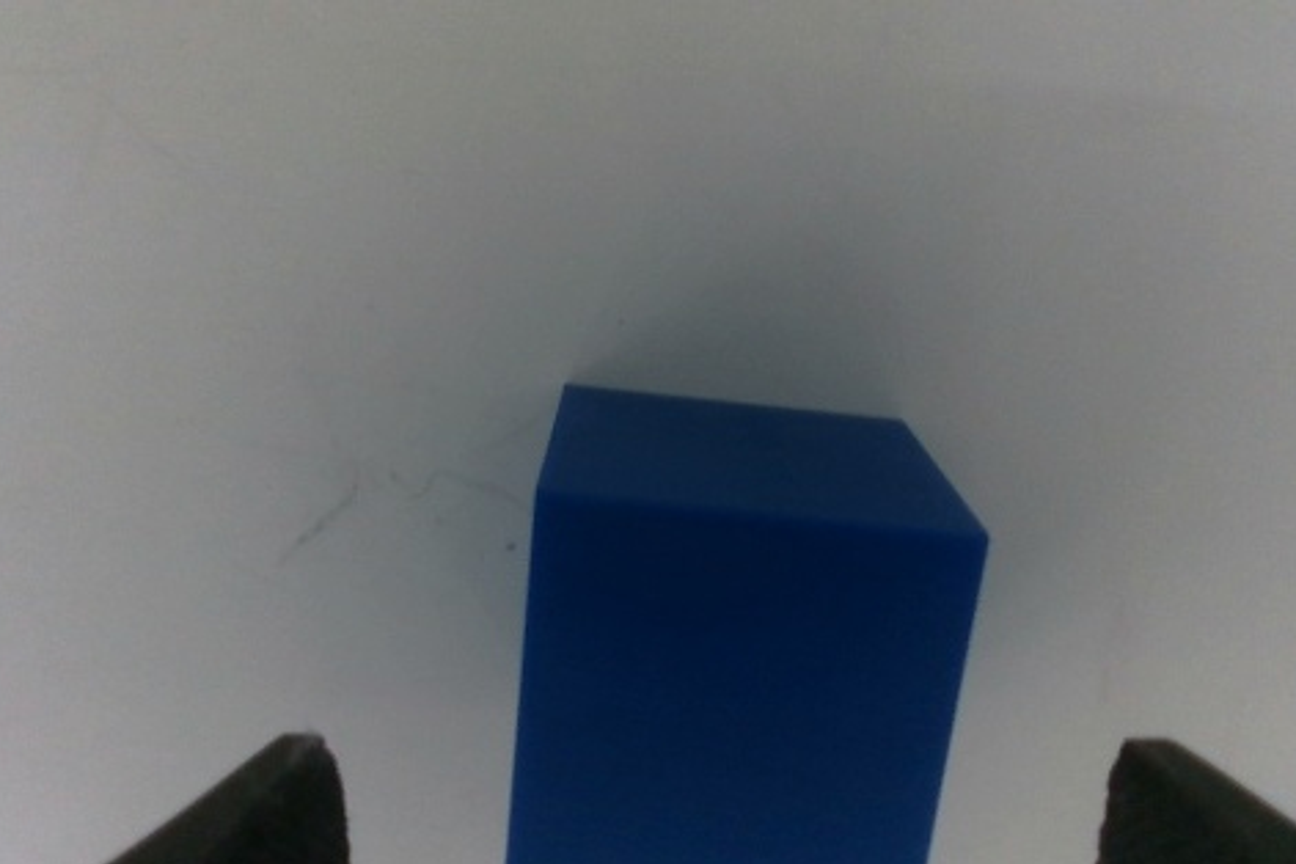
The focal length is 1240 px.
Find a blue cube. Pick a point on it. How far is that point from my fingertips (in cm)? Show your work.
Where the fingertips would meet: pixel (730, 824), depth ≈ 11.9 cm
Blue cube: pixel (741, 648), depth ≈ 13.8 cm
Ahead = object depth − fingertip depth = 13.8 − 11.9 = 1.9 cm
Right of the fingertips ≈ 0.2 cm
Down from the fingertips ≈ -1.4 cm
Distance = √(ahead² + right² + down²) = √(1.9² + 0.2² + (-1.4)²) = 2.4 cm
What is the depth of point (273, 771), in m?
0.105
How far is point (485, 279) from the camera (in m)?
0.175
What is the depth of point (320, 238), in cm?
17.4
